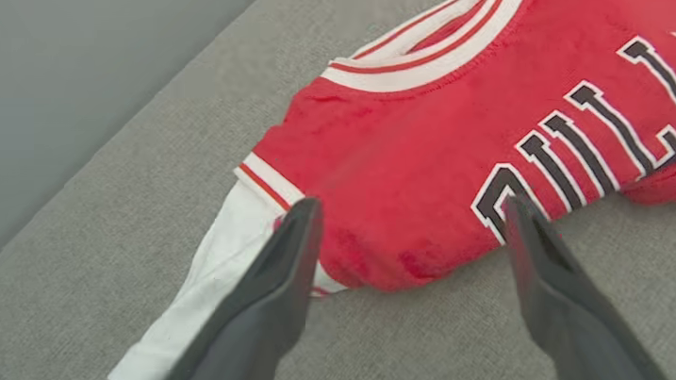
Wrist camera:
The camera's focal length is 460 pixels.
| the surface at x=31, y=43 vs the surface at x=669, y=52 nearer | the surface at x=669, y=52 |
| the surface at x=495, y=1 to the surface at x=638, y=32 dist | 0.08 m |
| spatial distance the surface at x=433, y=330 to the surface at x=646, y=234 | 0.12 m |
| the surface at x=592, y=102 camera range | 0.19 m |
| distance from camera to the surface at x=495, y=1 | 0.25 m |
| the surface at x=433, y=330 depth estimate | 0.22 m |
